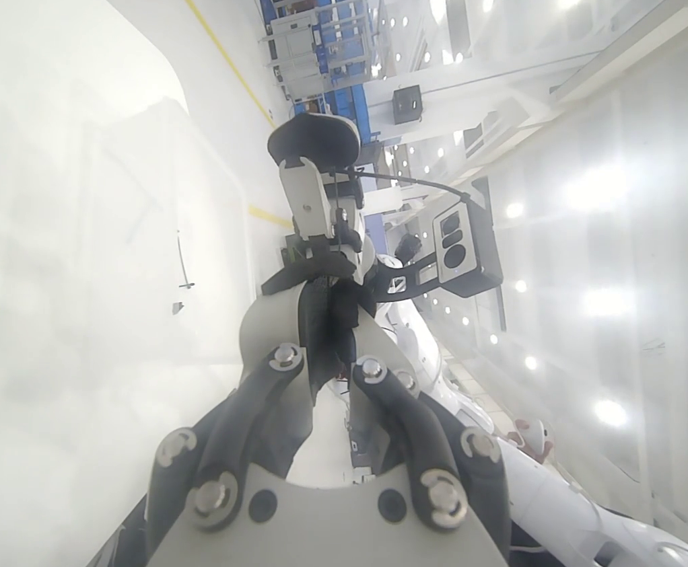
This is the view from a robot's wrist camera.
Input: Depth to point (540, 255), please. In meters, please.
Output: 6.14 metres
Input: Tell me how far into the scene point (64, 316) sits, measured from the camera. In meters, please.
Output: 0.27 metres
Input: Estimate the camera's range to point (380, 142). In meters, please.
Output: 7.02 metres
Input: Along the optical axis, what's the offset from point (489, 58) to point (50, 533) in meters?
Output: -6.20 metres
